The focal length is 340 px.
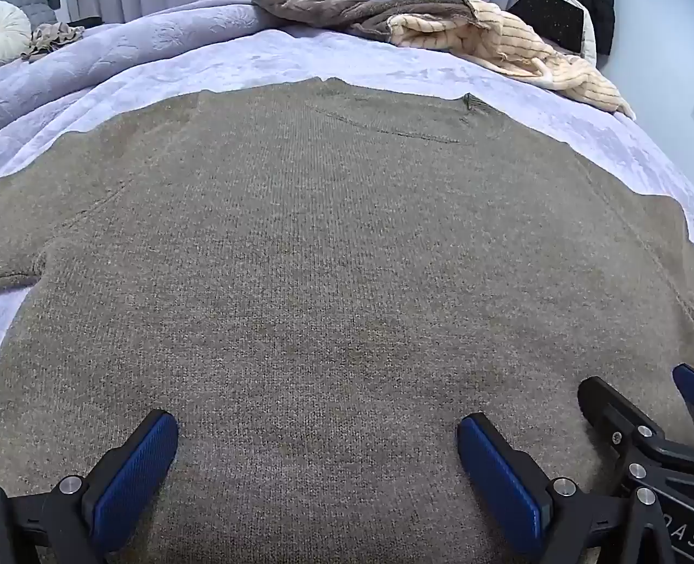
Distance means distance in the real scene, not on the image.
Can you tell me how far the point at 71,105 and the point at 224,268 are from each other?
0.36 m

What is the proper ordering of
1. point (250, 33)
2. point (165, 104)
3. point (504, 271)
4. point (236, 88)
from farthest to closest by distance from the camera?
point (250, 33)
point (236, 88)
point (165, 104)
point (504, 271)

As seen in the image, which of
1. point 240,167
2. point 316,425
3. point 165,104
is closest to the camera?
point 316,425

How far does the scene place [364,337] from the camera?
111mm

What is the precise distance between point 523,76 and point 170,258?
0.56 metres

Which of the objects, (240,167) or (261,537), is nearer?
(261,537)

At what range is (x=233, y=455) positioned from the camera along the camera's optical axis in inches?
3.16

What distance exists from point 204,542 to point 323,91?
11.39 inches

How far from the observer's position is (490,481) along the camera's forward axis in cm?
7.4

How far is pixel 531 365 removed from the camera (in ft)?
0.36

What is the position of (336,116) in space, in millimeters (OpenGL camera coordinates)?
(-5, 118, -218)

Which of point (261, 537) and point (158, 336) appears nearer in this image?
point (261, 537)

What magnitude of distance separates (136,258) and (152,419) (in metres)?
0.08

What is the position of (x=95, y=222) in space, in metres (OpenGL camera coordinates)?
(-0.120, 0.033, -0.127)

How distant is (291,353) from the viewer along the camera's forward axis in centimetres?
10.4

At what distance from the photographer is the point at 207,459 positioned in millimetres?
78

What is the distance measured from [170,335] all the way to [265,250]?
5.0 centimetres

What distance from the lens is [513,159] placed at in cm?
21.6

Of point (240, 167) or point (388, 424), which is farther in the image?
point (240, 167)

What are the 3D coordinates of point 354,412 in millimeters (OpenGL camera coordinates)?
(3, -38, -93)

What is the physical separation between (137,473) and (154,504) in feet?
0.04

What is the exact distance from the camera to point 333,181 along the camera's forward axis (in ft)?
0.54

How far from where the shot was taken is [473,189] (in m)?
0.18
